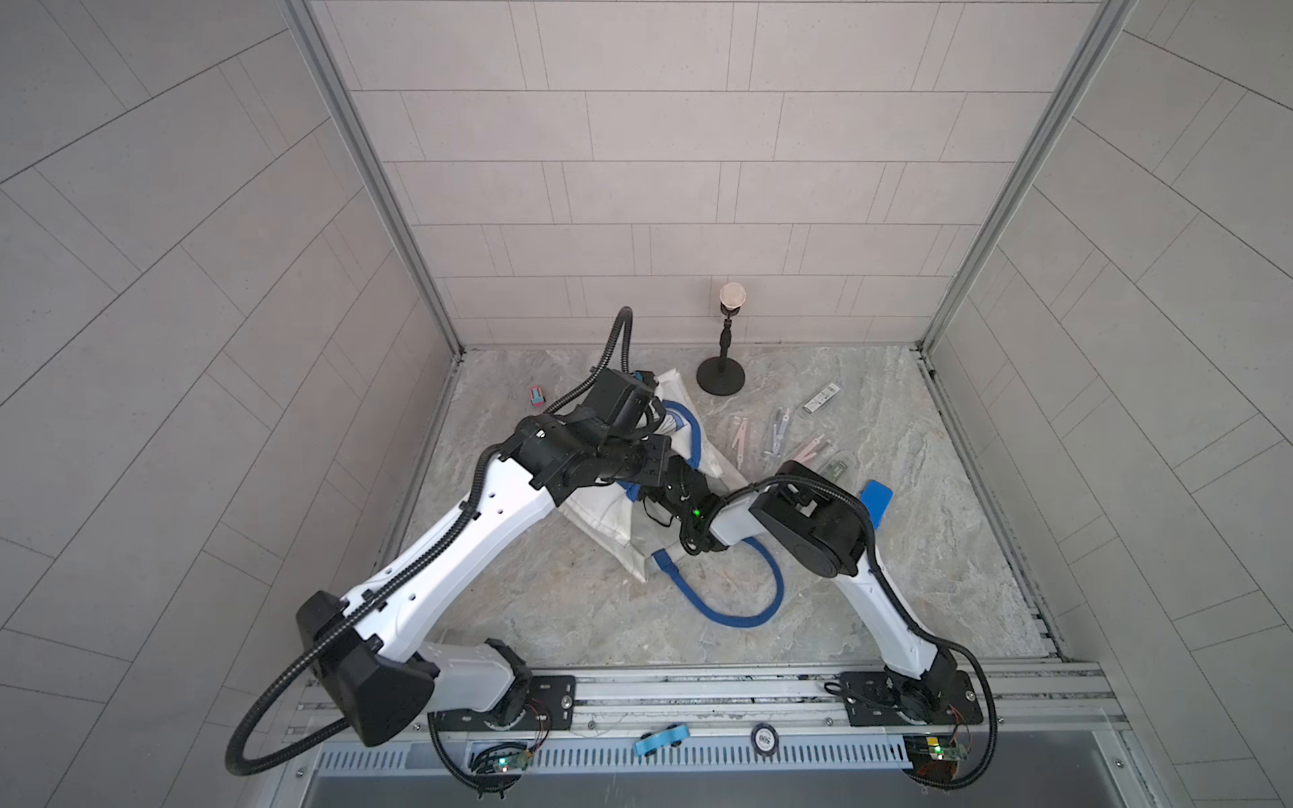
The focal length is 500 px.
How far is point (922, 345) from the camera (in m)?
1.24
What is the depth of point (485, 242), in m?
1.04
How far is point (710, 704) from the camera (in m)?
0.75
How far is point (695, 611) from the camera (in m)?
0.82
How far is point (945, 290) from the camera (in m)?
1.13
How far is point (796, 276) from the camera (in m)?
1.12
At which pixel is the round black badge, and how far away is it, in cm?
(764, 736), 71.3 cm
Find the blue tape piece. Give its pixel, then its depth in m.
(679, 732), 0.695 m
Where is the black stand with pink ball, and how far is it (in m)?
(722, 374), 1.152 m
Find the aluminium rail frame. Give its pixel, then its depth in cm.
(1052, 705), 74.5 cm
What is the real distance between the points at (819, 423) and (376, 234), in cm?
97.3
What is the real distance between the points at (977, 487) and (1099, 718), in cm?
39.2
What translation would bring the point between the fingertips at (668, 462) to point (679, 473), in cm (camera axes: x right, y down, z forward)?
1.7, 2.5, 5.3
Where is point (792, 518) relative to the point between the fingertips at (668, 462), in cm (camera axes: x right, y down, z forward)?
15.1, 4.7, -12.9
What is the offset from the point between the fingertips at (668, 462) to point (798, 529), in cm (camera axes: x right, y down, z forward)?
15.5, 5.8, -13.9
